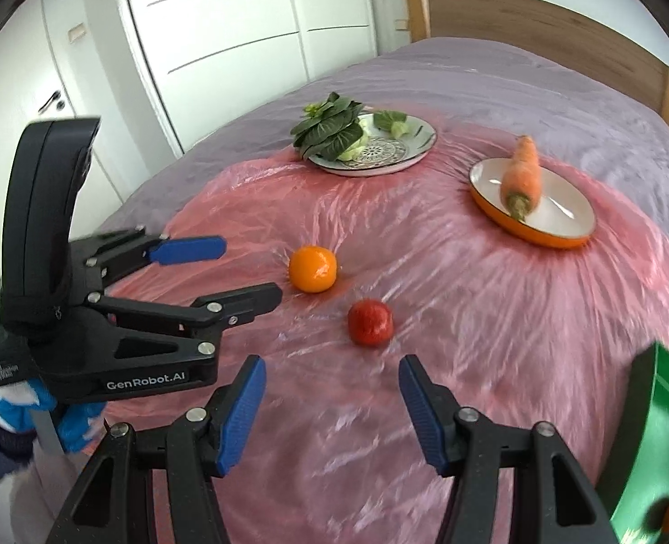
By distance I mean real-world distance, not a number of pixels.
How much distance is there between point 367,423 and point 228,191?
0.292 meters

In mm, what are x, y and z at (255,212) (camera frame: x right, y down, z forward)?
(-85, -65, 289)

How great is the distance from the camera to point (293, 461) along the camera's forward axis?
0.460 feet

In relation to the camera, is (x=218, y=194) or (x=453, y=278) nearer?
(x=453, y=278)

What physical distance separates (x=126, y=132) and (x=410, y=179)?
1433 millimetres

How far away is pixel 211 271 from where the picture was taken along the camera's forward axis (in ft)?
0.815

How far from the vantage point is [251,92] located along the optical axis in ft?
2.984

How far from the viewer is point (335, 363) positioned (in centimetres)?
18.2

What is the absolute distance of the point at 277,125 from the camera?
18.76 inches

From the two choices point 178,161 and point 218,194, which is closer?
point 218,194

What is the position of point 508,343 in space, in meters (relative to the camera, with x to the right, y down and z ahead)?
(0.121, 0.048, 0.163)

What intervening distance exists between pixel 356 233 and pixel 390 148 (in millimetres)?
204

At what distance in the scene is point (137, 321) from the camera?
0.337ft

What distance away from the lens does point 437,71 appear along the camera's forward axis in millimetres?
673

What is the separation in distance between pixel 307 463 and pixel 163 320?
0.116 meters

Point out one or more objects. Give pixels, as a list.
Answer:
- green tray [649, 437]

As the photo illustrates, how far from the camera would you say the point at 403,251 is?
0.777 feet

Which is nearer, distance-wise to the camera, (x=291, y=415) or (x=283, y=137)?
(x=291, y=415)
